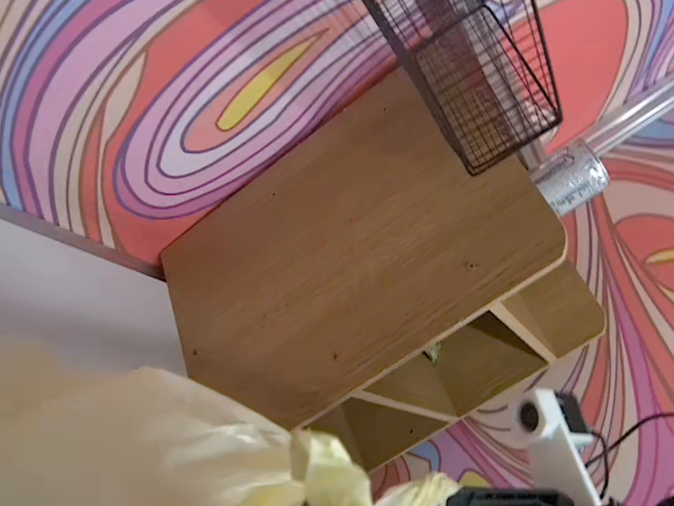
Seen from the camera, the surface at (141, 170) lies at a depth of 24.5 inches.
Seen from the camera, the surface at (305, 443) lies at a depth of 3.8 inches.
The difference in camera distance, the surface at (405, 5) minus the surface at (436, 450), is -12.1 inches.
